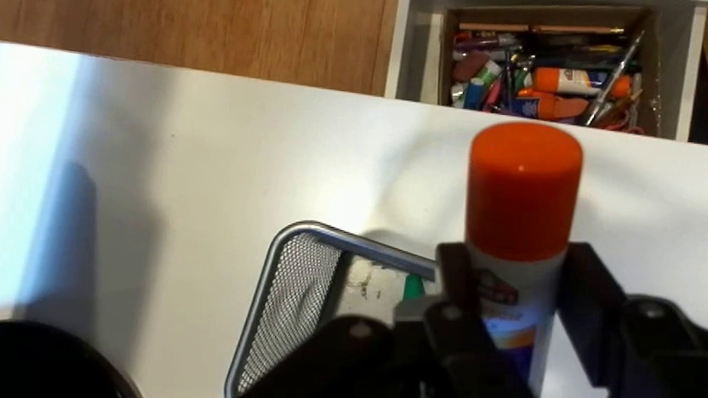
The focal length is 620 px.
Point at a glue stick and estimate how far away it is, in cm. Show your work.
Pixel: (526, 153)
Endpoints: (467, 247), (561, 264)
Span in pixels = sqrt((561 - 467)^2 + (264 - 247)^2) = 96 px
True span ≈ 2.3 cm
Distance from the camera = focal length * true span / span in pixels = 620 * 2.3 / 96 = 14.9 cm
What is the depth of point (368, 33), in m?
1.186
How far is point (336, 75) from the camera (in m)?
1.190
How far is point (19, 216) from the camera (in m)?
0.422
